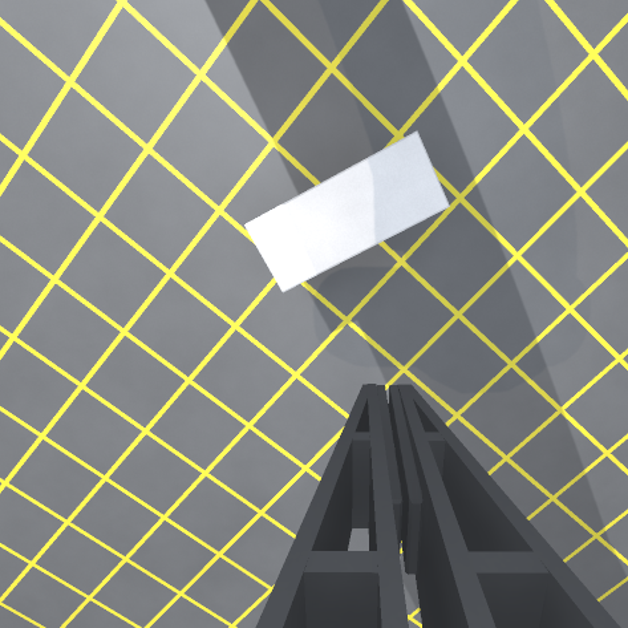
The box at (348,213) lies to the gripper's left.
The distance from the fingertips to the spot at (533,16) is 22.0 cm.
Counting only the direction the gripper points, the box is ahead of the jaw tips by 7.9 cm.
